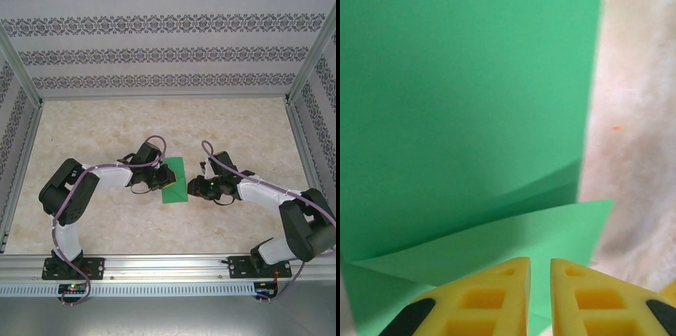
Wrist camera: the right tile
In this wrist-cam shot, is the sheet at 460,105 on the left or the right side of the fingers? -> left
